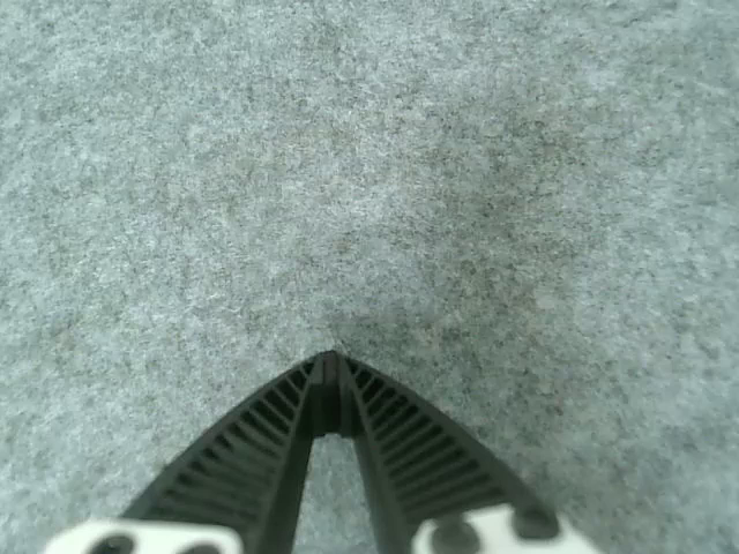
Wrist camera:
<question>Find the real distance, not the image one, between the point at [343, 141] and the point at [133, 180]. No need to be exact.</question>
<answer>I'd say 71 millimetres.</answer>
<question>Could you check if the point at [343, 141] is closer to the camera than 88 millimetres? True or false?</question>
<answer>false</answer>
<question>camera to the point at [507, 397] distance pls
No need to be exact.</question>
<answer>Maybe 150 millimetres.</answer>
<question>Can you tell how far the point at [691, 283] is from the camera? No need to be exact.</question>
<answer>About 157 millimetres.</answer>
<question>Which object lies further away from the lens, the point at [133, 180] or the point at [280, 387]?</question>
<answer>Probably the point at [133, 180].</answer>
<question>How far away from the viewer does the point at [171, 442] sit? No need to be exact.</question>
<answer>Roughly 151 millimetres.</answer>
